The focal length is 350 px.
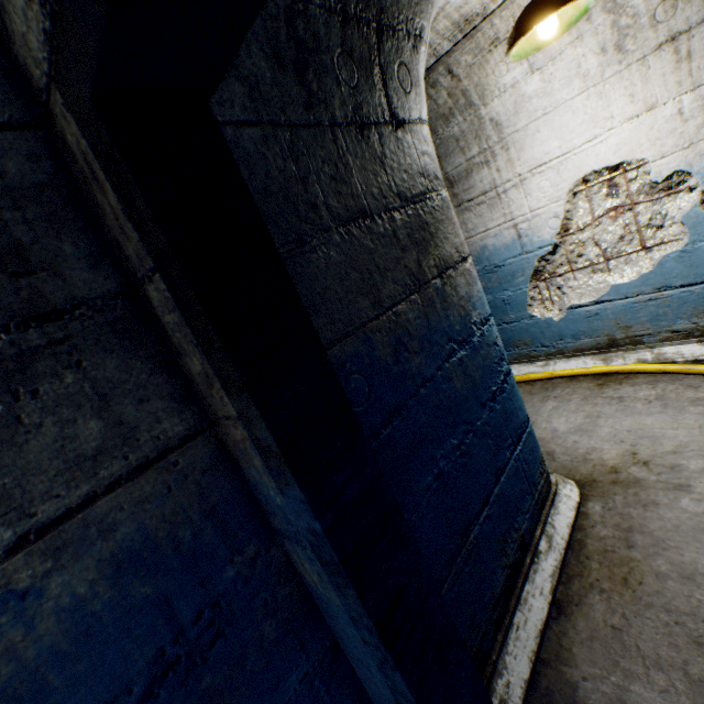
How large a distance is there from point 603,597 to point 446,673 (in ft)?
4.28

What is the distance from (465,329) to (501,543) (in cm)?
99

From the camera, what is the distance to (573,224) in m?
3.02

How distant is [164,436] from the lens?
2.46 ft

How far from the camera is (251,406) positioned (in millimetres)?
575

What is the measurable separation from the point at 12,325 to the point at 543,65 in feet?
11.6

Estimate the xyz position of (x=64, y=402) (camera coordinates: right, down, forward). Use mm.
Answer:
(-529, 92, 647)

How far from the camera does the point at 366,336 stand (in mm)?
1208

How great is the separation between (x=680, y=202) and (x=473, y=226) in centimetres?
154

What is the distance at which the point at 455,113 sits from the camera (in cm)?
310

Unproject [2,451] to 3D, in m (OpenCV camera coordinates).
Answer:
(-0.58, 0.17, 0.58)

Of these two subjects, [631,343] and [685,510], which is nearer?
[685,510]

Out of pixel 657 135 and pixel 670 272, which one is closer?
pixel 657 135

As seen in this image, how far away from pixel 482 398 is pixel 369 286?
2.75ft

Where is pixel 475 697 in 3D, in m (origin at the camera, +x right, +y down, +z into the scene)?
(0.29, 0.82, 0.83)

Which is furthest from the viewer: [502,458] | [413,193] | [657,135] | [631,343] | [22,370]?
[631,343]

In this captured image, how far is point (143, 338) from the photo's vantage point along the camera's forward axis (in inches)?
29.5

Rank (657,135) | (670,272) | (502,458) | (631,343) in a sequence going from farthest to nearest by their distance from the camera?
(631,343), (670,272), (657,135), (502,458)

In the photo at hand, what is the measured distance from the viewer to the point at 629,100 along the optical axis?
2.49 m

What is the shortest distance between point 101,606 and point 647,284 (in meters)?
3.78

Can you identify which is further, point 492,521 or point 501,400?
point 501,400

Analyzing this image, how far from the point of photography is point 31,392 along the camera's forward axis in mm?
619

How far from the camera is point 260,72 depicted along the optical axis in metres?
1.01
